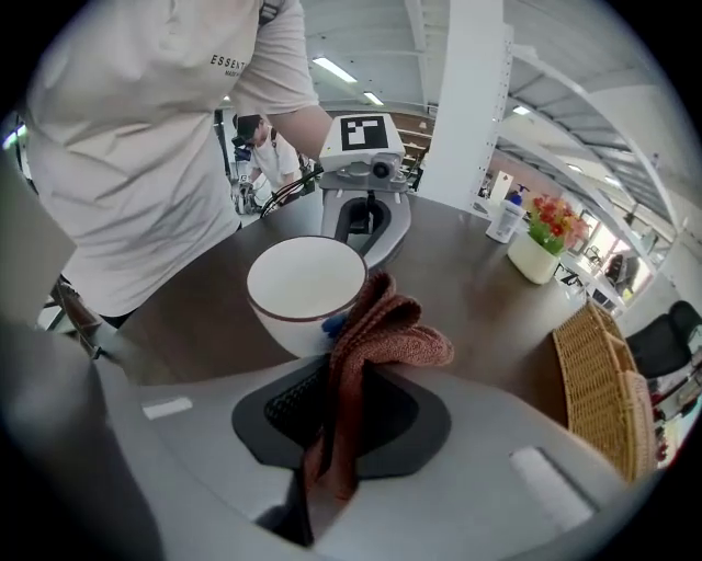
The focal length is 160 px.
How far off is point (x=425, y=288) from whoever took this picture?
232 millimeters.

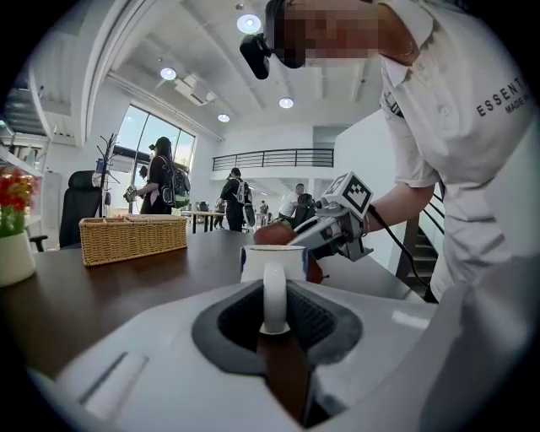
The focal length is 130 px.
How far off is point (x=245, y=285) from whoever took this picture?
89 millimeters.

